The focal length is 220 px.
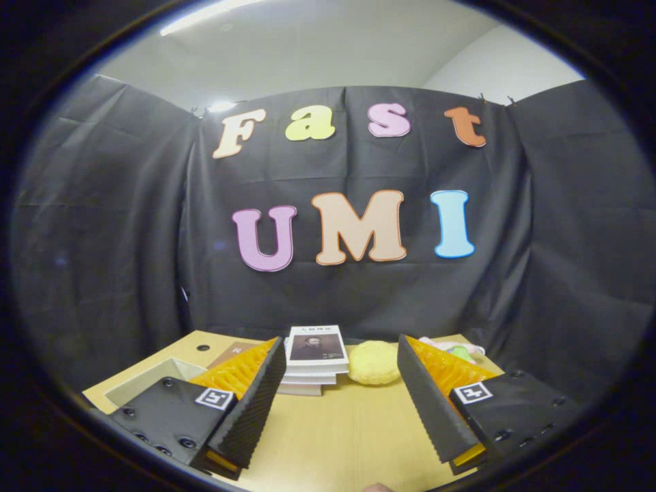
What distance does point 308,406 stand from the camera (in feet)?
1.379

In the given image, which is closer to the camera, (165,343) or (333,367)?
(333,367)

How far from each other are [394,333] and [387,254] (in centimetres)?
39.0

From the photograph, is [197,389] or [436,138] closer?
[197,389]

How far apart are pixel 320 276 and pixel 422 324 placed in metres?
0.502

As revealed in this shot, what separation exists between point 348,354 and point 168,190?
1220 millimetres

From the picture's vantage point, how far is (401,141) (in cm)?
88.1

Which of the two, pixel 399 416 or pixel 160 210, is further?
pixel 160 210

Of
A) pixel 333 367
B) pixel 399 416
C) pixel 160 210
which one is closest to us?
pixel 399 416

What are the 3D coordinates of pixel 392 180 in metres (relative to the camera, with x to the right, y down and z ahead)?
(0.269, -0.320, 0.888)

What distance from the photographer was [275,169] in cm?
97.5

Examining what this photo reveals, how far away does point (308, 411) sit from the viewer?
0.402m

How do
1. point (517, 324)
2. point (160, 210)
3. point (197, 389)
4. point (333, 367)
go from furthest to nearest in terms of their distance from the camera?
point (160, 210) → point (517, 324) → point (333, 367) → point (197, 389)

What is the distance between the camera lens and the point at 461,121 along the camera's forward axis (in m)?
0.825

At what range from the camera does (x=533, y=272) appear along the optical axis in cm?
70.9

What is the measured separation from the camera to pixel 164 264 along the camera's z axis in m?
0.913

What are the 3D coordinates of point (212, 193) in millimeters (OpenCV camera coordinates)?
(-598, -317, 1027)

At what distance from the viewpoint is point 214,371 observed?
9.0 cm

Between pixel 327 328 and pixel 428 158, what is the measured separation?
35.56 inches

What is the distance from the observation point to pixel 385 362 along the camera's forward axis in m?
0.504

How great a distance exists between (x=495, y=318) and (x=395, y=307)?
504 mm

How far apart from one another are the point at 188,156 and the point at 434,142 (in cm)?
134.4

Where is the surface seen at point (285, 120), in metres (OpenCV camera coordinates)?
(-0.232, -0.748, 0.982)
